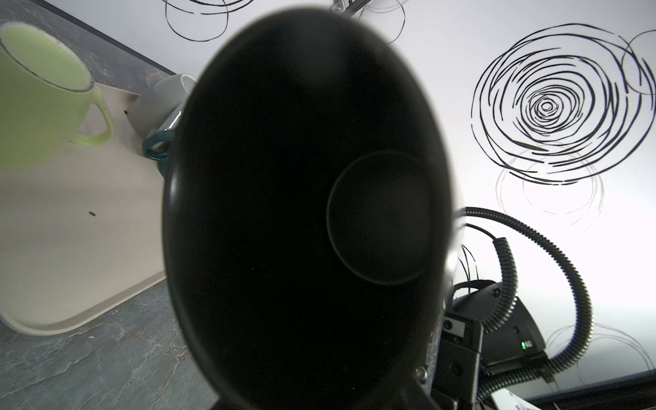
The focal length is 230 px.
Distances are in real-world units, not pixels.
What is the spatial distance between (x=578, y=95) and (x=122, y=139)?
33.77 inches

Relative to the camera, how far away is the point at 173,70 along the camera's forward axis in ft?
1.741

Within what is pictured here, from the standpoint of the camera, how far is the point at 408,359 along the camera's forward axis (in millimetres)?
65

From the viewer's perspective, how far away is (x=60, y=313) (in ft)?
0.673

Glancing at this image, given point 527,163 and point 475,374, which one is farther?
point 527,163

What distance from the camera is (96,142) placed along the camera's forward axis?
27.8 cm

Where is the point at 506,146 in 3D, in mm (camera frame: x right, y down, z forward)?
(418, -131, 531)

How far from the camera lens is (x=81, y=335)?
212 millimetres

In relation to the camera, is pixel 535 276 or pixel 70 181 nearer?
pixel 70 181

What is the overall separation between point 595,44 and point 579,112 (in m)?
0.129

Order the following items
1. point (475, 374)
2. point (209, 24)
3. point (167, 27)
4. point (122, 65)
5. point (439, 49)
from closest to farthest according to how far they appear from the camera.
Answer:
point (475, 374), point (122, 65), point (167, 27), point (209, 24), point (439, 49)

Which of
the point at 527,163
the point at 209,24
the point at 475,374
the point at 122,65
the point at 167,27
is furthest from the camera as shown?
the point at 527,163

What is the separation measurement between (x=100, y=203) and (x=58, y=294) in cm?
10.2

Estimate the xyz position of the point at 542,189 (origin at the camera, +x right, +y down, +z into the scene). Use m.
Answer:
(0.487, -0.037, 0.515)

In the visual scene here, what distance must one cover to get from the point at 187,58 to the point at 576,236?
949mm

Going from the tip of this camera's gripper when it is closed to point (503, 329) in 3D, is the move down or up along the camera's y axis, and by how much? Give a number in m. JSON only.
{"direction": "down", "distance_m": 0.048}

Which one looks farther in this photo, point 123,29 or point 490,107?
point 490,107

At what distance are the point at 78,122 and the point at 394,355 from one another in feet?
1.043

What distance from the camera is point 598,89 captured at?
480mm

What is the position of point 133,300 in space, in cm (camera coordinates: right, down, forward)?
(-21.8, 9.9, 26.0)

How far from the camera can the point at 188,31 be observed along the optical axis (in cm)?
47.9

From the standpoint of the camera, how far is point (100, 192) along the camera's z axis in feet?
0.902

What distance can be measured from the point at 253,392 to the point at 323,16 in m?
0.102

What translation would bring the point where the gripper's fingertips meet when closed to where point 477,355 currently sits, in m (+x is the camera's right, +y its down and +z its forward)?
(0.098, 0.040, 0.053)

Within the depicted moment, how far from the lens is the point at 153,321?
0.881 ft

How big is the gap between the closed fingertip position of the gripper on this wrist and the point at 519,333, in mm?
196

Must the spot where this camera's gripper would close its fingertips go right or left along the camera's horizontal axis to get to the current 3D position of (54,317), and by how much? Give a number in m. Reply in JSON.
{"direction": "left", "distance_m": 0.239}
